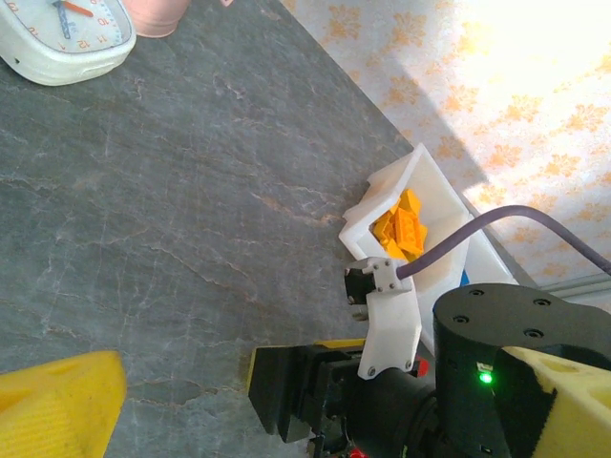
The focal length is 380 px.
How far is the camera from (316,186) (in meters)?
0.434

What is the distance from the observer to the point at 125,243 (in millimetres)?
268

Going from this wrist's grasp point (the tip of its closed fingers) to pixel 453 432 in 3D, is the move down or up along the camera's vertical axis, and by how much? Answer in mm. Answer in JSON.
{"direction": "down", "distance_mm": 57}

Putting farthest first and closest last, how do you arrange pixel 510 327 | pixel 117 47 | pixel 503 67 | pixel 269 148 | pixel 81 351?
pixel 503 67 → pixel 269 148 → pixel 117 47 → pixel 81 351 → pixel 510 327

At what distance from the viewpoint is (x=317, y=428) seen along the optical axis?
0.220 meters

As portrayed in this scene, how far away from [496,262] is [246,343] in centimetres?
38.6

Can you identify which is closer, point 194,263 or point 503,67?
point 194,263

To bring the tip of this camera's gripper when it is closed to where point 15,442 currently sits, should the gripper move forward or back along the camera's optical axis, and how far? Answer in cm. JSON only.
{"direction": "back", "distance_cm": 3.1}

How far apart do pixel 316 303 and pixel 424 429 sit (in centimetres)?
18.5

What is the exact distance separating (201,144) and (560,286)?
899 millimetres

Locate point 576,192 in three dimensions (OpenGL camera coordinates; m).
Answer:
(0.505, 0.069, -0.682)

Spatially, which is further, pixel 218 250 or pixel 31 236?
pixel 218 250

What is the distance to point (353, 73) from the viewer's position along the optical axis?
0.591 metres

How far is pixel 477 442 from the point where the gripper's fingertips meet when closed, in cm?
11.3

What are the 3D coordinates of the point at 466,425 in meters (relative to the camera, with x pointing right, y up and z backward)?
(0.071, -0.084, -0.160)

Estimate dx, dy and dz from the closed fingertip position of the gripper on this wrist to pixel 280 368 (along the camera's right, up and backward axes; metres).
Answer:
(-0.015, -0.055, -0.149)

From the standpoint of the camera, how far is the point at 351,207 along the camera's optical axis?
442mm

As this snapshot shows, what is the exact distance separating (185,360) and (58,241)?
0.383 feet

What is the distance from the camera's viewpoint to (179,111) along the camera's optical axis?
13.42 inches

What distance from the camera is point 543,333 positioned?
145 mm

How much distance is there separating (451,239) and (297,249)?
18.6cm

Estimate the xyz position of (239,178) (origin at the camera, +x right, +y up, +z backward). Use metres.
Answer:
(-0.059, 0.049, -0.360)

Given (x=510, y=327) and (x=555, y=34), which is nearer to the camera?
(x=510, y=327)

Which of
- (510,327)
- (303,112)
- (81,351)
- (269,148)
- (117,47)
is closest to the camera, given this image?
(510,327)

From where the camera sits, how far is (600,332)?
0.141 m

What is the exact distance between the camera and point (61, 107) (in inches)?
10.64

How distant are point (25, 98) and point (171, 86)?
0.120m
